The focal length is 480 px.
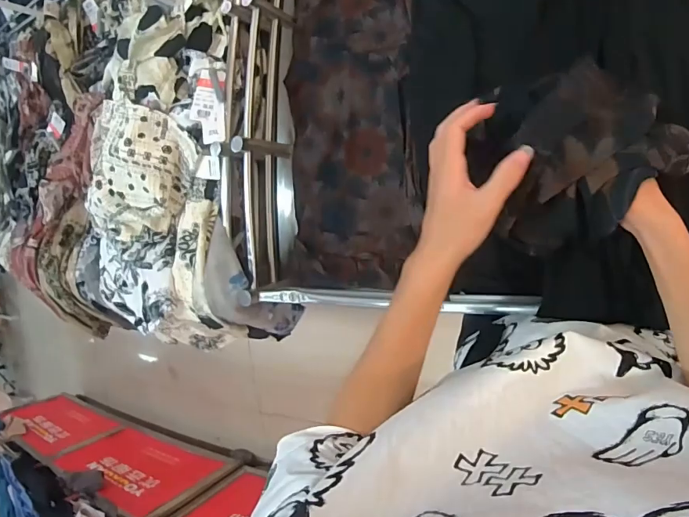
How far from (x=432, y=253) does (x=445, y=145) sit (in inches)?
3.89

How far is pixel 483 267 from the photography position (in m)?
0.665

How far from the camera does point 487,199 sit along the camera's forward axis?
15.64 inches

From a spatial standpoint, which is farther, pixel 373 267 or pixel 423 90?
pixel 373 267

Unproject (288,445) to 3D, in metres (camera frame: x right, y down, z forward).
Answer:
(-0.059, 0.173, 0.424)

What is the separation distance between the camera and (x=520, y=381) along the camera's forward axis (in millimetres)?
387

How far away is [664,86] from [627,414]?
1.506 feet

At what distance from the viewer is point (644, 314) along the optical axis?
19.44 inches

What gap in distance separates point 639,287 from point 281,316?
573mm

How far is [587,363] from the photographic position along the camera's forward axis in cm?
39.9

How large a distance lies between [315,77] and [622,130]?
56.3 cm

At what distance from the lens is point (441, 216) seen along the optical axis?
0.416m

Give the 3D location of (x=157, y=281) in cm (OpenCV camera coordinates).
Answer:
(-32.6, 4.5, 78.8)

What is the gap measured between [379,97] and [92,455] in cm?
196.5

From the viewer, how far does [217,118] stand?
753 mm

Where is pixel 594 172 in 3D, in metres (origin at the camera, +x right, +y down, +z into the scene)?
(0.207, -0.070, 0.357)

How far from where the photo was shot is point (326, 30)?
76.2 centimetres

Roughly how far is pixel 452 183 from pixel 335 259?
399 mm

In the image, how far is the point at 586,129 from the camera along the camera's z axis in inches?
13.89
